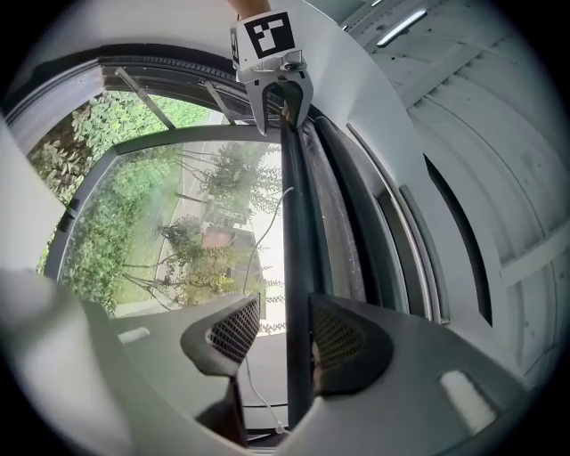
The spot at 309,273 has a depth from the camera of 107 mm.
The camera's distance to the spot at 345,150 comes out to 249 mm.
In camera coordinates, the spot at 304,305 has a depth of 96 mm.
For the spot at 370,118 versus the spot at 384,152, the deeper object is the spot at 384,152.
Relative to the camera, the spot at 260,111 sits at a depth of 177 mm.
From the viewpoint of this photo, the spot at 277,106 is 305 mm away.
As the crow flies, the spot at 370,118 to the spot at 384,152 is 187 mm.
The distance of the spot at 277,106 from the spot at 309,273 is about 434 mm.
